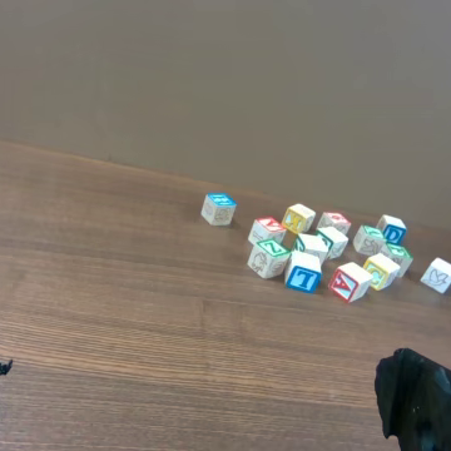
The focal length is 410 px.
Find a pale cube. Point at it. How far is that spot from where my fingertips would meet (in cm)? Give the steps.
Where the fingertips would meet: at (190, 370), depth ≈ 9.5 cm
Pale cube: at (269, 257), depth ≈ 42.8 cm
Ahead = object depth − fingertip depth = 42.8 − 9.5 = 33.3 cm
Right of the fingertips ≈ 8.0 cm
Down from the fingertips ≈ -0.1 cm
Total distance = √(ahead² + right² + down²) = √(33.3² + 8.0² + (-0.1)²) = 34.2 cm
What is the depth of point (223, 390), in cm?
30.1
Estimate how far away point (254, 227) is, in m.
0.486
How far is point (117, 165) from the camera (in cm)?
59.0
